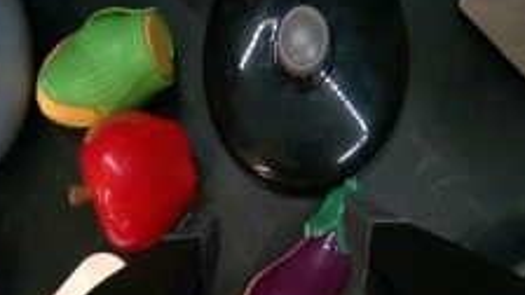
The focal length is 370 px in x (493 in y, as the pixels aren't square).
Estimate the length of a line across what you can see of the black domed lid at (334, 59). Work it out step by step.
Actual size ≈ 11.1 cm
Edge pixels: (205, 59), (406, 59)
Size in the image = 406 - 205 = 201 px
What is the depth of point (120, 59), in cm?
18.2
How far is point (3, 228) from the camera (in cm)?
22.2
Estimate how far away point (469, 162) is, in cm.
19.5
